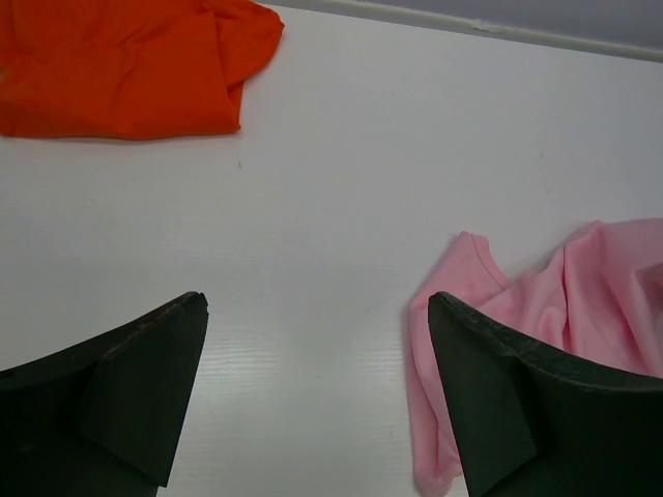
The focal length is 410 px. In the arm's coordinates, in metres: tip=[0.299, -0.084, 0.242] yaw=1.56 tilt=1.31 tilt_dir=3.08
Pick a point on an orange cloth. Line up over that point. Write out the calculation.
Orange cloth: pixel (139, 69)
Spot straight below the gripper: (284, 378)
Error right in the picture ≈ -0.164 m
Error up in the picture ≈ 0.299 m
Picture right, in the arm's axes = (cos(yaw), sin(yaw)) = (cos(1.56), sin(1.56)) = (0.011, 1.000)
Picture up, in the arm's axes = (-sin(yaw), cos(yaw)) = (-1.000, 0.011)
Move = error right × picture right + error up × picture up = -0.164 × (0.011, 1.000) + 0.299 × (-1.000, 0.011) = (-0.301, -0.161) m
New position = tip + move = (0.299, -0.084) + (-0.301, -0.161) = (-0.002, -0.245) m
Length of the move = √((-0.301)² + (-0.161)²) = 0.341 m
Lined up already (within 0.02 m)? 0.341 ≥ 0.02, so no
